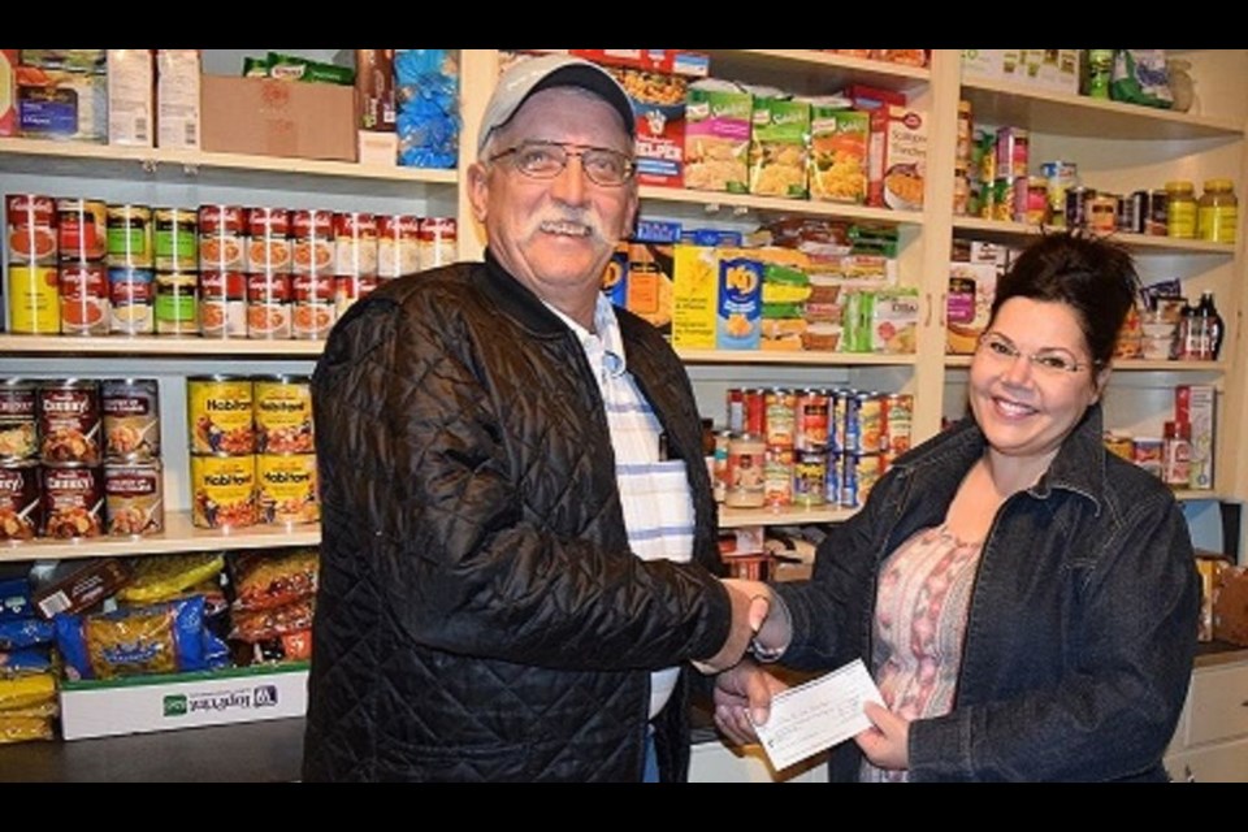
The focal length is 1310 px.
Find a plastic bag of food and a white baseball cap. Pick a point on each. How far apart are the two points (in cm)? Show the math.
Plastic bag of food: pixel (273, 579), depth ~ 193.9 cm
White baseball cap: pixel (547, 79), depth ~ 139.5 cm
Difference in the image plane ~ 74.5 cm
Depth difference = 193.9 - 139.5 = 54.4 cm
Total distance = sqrt(difference in the image plane**2 + depth difference**2) = sqrt(74.5**2 + 54.4**2) = 92.2 cm
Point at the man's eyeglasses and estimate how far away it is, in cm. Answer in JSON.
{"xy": [559, 156], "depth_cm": 140.9}
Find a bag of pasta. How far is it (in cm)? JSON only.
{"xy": [138, 641], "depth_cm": 182.8}
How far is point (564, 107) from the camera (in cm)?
140.8
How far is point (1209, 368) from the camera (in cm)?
257.2
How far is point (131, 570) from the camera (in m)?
1.931
